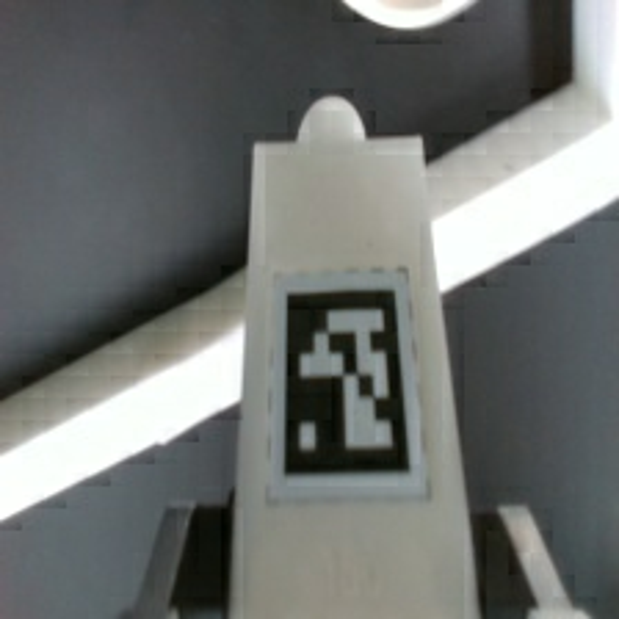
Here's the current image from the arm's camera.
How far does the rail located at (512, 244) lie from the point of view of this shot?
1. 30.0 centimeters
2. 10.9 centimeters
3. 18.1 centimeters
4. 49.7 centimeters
3. 18.1 centimeters

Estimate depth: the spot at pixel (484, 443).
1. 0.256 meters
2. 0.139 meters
1. 0.256 meters

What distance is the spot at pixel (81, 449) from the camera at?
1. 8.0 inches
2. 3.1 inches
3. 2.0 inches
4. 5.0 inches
1. 8.0 inches

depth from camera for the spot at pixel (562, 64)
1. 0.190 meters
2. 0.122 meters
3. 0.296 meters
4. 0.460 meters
1. 0.190 meters

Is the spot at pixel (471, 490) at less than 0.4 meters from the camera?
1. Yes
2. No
1. Yes

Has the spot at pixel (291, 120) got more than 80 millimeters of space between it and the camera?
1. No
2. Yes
2. Yes

